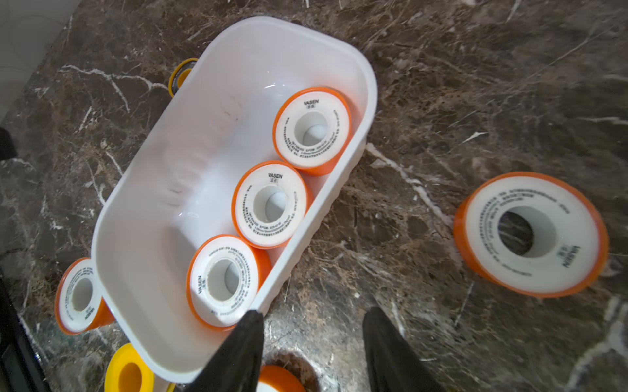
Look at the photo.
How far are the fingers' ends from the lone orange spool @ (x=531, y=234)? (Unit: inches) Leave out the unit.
6.6
